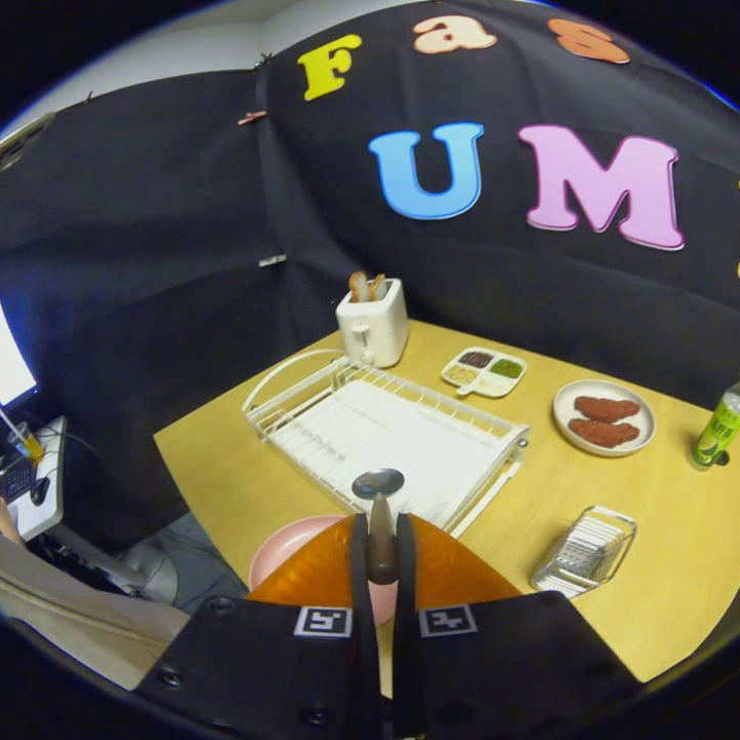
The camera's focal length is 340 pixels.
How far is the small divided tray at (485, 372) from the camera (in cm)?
70.9
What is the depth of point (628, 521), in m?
0.26
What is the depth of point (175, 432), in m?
0.63
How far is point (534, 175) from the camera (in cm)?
53.2
